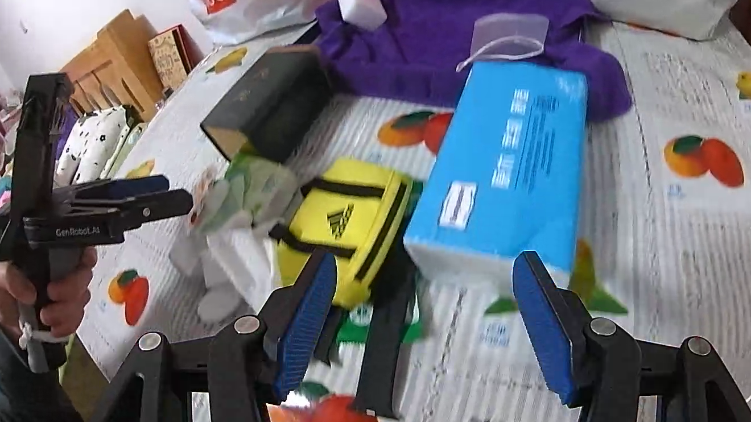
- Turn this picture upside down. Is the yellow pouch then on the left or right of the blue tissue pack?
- Right.
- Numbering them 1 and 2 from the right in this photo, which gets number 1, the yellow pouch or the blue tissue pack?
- The blue tissue pack.
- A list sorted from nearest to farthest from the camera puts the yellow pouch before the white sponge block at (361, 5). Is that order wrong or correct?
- Correct.
